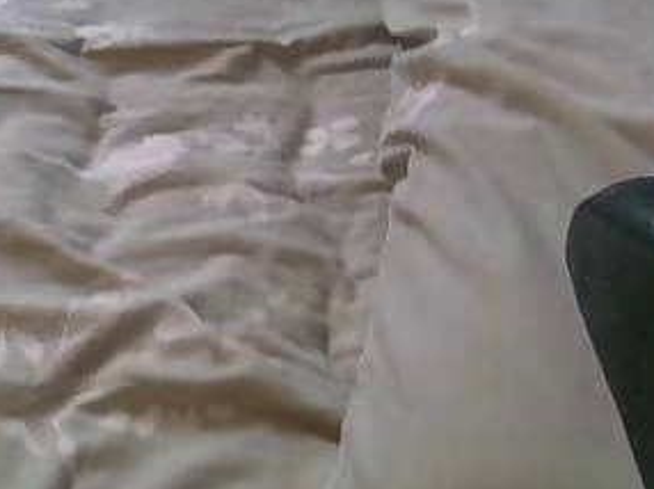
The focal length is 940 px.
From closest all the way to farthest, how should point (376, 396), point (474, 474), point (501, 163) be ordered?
point (474, 474), point (376, 396), point (501, 163)

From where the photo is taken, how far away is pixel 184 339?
47.1 cm

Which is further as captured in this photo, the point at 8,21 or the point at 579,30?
the point at 8,21

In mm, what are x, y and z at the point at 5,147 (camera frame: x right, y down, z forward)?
(-212, -63, 573)

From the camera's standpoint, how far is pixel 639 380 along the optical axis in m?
0.10

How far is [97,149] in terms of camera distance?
1.930 feet

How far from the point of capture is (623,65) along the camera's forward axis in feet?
1.68

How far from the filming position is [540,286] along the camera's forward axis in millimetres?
384

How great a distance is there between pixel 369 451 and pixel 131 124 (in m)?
0.33

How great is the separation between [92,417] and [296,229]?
0.588 ft

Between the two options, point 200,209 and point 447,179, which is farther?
point 200,209

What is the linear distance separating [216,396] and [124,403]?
0.147 feet

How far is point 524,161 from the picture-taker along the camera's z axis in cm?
44.6

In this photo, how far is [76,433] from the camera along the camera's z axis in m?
0.43

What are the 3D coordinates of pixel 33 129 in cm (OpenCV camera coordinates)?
(-19.9, -7.7, 59.1)

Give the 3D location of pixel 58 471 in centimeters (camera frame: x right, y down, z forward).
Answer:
(-12.3, 10.4, 41.1)

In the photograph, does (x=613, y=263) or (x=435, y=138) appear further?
(x=435, y=138)

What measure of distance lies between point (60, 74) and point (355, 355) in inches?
12.28

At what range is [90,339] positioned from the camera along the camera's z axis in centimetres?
46.6

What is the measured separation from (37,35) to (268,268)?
0.949ft

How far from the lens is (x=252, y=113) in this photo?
2.093 feet

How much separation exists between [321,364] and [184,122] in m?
0.22

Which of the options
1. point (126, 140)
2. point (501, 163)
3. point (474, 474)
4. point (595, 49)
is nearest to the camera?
point (474, 474)
